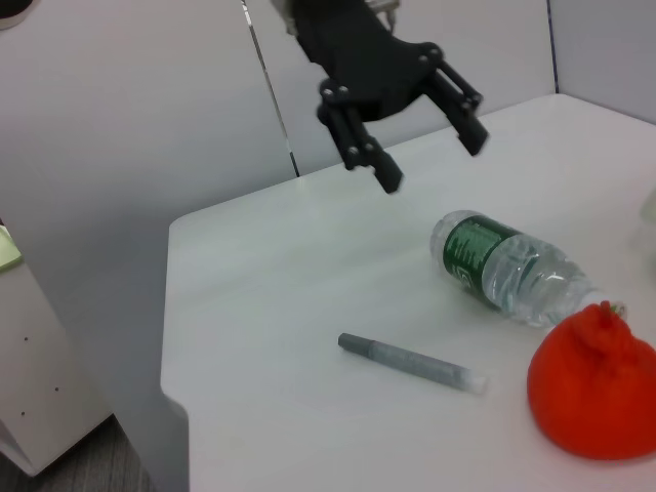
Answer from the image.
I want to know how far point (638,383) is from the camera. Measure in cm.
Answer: Somewhere near 34.0 cm.
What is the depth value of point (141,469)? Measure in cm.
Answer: 155.0 cm.
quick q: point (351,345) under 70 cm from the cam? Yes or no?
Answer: Yes
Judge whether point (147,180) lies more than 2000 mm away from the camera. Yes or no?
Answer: No
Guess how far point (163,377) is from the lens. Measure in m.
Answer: Maybe 0.543 m.
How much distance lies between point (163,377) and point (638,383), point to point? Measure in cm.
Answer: ~37.6 cm
